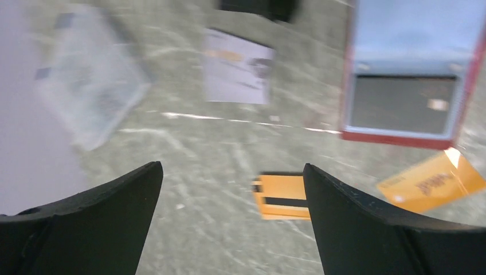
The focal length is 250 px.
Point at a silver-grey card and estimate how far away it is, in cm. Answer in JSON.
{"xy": [238, 66], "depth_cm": 29.9}
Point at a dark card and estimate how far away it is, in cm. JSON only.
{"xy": [401, 104], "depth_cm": 24.7}
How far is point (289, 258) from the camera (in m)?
0.395
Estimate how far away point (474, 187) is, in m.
0.250
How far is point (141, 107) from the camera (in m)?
0.399
